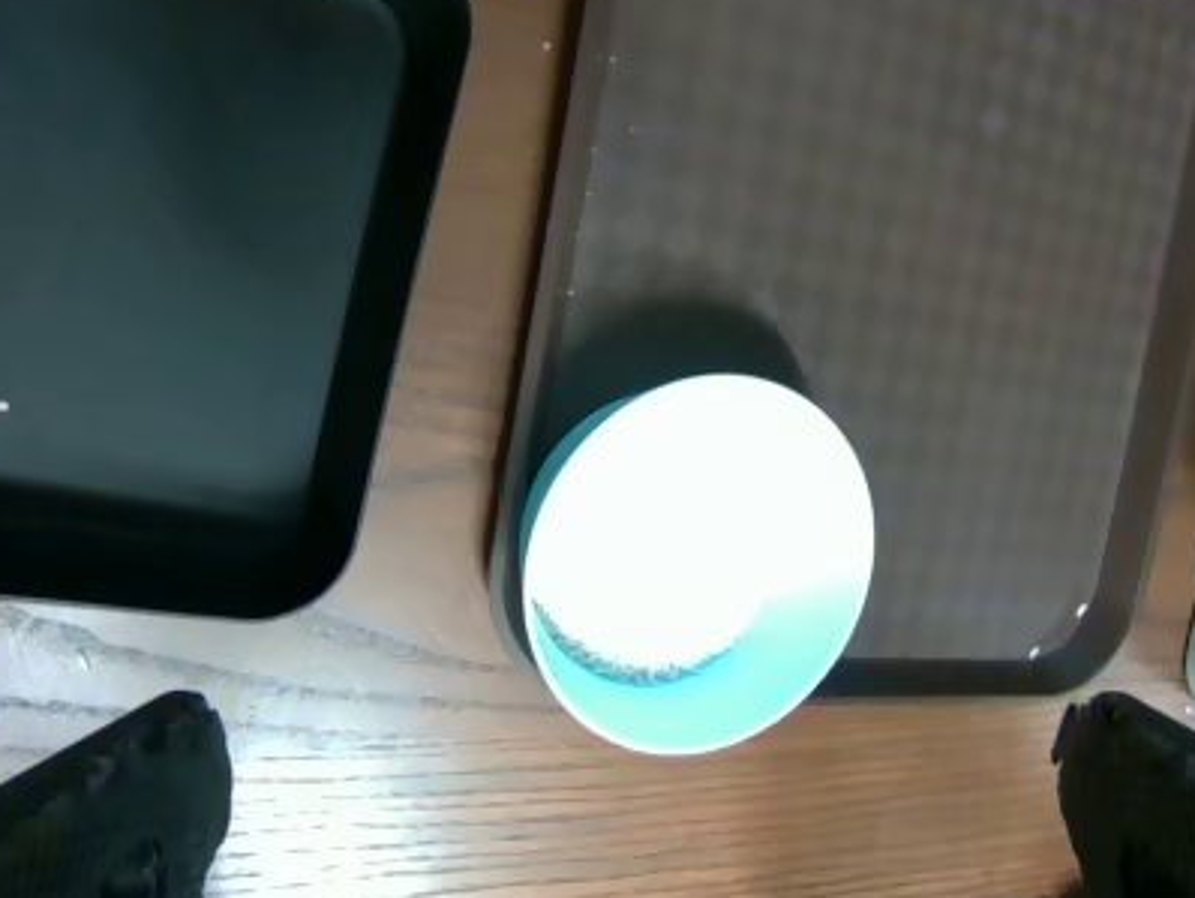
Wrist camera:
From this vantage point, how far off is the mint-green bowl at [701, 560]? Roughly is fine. 34cm
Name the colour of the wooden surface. Brown
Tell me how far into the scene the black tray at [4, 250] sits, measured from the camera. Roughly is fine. 25cm
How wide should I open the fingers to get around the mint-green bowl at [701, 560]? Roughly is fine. 12cm
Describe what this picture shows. A teal cup-like container with a brightly lit, whitish interior stands on a brownish-grey tray on a wooden surface, with a darker tray to its left and dark gripper fingers at the bottom corners.
